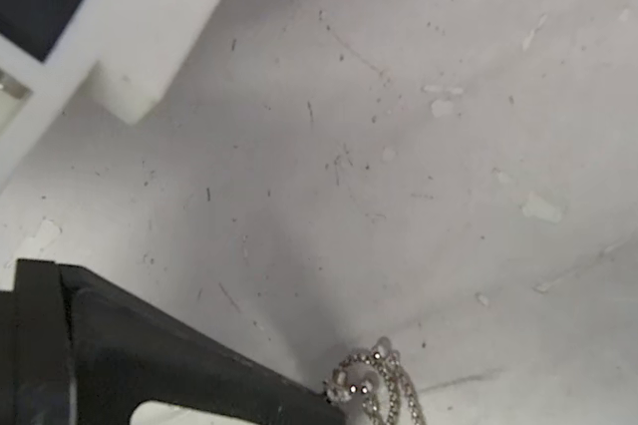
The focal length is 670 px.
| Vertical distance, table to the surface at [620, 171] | 0.0 cm |
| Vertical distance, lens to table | 16.4 cm |
